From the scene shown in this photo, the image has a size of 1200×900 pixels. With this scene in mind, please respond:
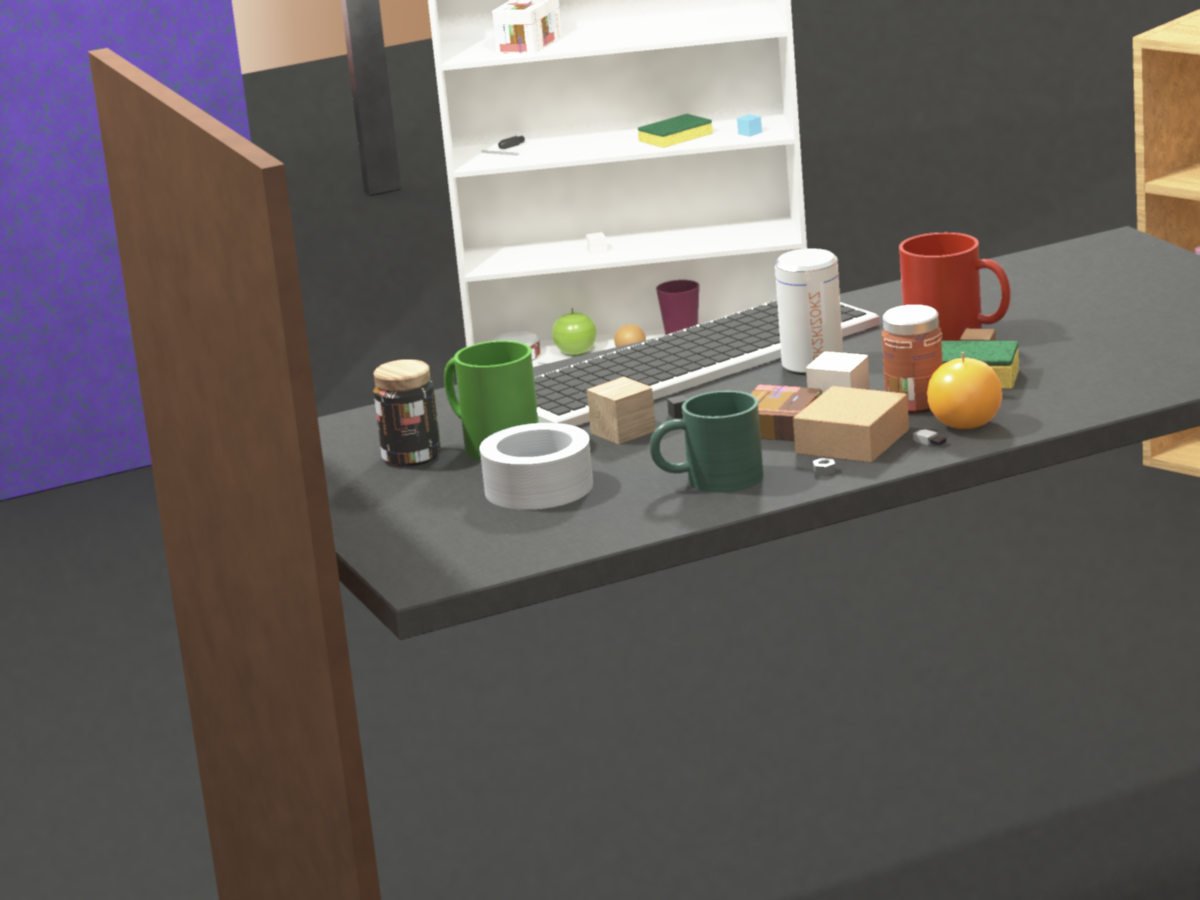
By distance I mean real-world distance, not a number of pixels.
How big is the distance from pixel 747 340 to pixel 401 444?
0.44m

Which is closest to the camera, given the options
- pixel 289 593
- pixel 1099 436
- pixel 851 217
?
pixel 289 593

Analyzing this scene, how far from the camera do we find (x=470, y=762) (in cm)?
382.3

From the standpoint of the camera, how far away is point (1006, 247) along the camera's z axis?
18.439 ft

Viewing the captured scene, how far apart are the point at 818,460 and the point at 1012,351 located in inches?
11.77

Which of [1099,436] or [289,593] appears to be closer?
[289,593]

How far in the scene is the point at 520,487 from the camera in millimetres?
2860

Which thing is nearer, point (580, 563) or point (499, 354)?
point (580, 563)

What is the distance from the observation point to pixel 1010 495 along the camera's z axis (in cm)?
449.0

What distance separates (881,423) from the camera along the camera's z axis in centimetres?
291.1

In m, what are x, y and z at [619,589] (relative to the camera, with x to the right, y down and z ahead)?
(0.028, 0.202, 4.293)

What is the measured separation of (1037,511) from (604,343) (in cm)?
111.2

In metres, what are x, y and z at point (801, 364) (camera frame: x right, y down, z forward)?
(0.214, -0.091, 3.142)

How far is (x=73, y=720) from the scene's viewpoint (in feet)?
13.27

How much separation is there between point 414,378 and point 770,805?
93.4cm

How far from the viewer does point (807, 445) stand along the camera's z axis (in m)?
2.93

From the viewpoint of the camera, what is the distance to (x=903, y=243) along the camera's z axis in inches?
125.82
